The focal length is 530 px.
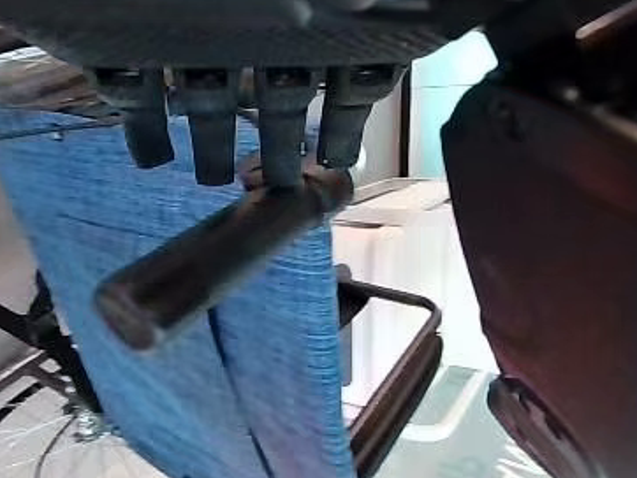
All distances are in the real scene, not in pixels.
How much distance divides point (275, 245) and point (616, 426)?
8.7 cm

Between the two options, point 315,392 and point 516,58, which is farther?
point 315,392

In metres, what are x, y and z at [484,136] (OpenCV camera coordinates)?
(0.020, -0.013, 0.067)

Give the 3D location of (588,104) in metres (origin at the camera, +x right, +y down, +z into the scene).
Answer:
(0.026, -0.013, 0.056)

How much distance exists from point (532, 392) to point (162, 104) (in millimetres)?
94

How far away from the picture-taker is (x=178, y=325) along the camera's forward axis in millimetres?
121

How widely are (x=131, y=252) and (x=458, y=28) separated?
435 millimetres

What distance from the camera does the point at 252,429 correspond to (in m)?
0.482

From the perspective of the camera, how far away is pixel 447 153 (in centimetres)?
7.6

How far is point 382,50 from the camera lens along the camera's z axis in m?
0.070

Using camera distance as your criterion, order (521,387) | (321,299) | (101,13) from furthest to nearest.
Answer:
(321,299)
(521,387)
(101,13)

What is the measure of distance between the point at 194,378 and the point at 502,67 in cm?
48.6

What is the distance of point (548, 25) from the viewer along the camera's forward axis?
58 millimetres

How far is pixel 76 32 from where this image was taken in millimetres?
61

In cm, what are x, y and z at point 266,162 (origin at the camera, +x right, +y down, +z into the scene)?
(-1.3, -2.0, 13.3)

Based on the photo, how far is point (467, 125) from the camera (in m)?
0.070

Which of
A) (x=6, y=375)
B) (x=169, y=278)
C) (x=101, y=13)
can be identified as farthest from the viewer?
(x=6, y=375)

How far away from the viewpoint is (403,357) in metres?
0.751

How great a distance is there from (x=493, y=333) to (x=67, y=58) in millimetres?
74

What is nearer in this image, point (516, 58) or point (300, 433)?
point (516, 58)

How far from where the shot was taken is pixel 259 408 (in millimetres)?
455

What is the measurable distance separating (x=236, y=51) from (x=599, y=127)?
0.143 ft

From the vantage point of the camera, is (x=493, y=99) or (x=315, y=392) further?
(x=315, y=392)
